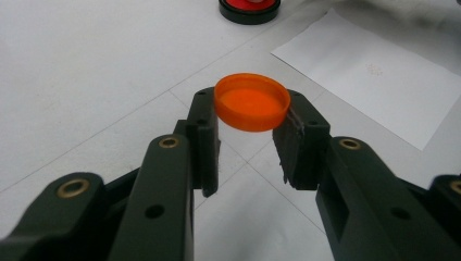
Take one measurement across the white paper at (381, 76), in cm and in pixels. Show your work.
Actual size ≈ 14.6 cm
Endpoints: (308, 28), (443, 116)
Size in the image = √((443 − 308)² + (116 − 28)²) = 161 px
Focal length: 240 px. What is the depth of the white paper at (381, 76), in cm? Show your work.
Depth = focal length × actual size ÷ size in the image = 240 × 14.6 ÷ 161 = 21.8 cm
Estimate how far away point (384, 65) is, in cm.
22.3
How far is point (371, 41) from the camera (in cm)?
24.3
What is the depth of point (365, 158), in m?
0.071
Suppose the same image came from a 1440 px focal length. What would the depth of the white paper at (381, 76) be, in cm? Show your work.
Depth = focal length × actual size ÷ size in the image = 1440 × 14.6 ÷ 161 = 130.6 cm
